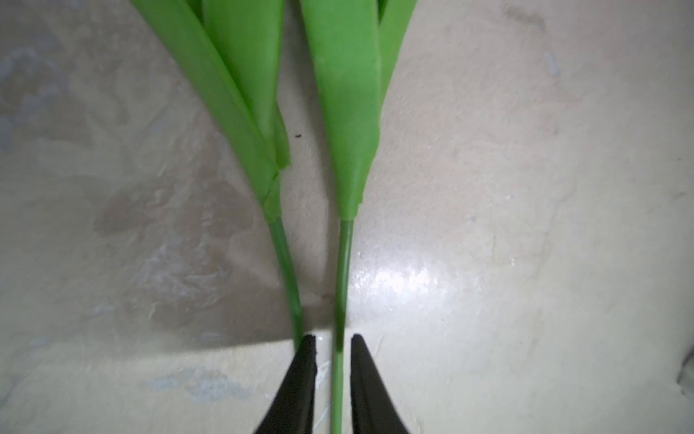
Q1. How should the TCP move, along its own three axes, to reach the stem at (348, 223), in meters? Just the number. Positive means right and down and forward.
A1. (0.004, -0.044, 0.014)

